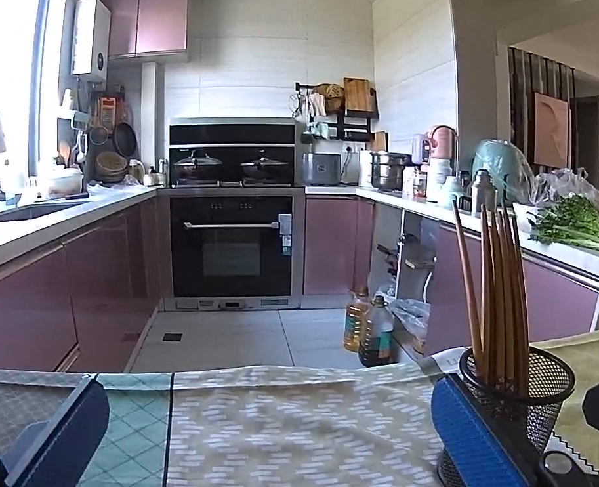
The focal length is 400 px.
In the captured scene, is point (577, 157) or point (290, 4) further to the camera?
point (577, 157)

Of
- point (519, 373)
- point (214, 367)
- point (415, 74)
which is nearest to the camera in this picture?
point (519, 373)

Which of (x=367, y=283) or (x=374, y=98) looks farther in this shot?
(x=374, y=98)

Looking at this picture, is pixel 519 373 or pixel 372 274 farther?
pixel 372 274

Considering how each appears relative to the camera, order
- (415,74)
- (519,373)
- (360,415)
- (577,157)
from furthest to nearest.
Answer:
(577,157), (415,74), (360,415), (519,373)

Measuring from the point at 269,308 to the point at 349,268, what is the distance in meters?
0.57

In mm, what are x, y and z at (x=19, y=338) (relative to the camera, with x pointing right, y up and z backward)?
(-593, -197, -691)

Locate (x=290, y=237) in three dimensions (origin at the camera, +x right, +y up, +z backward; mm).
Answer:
(-55, 34, -2464)

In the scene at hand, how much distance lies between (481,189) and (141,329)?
1.70 meters

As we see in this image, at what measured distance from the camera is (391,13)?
8.064ft

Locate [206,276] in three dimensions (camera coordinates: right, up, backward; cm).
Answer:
(-56.9, -20.2, -244.4)

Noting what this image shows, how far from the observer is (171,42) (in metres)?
2.37

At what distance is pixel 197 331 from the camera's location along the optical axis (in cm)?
219.3

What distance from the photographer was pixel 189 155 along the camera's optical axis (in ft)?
8.46

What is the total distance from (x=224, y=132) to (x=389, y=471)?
2.64m

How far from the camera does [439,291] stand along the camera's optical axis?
1483mm

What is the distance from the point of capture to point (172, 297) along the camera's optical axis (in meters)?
2.43

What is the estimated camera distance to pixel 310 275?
2.56m

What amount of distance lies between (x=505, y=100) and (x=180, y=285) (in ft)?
10.10

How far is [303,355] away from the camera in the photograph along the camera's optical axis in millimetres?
1980

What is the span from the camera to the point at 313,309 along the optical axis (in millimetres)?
2590

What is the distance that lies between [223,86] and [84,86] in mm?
994

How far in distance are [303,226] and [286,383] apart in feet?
6.90
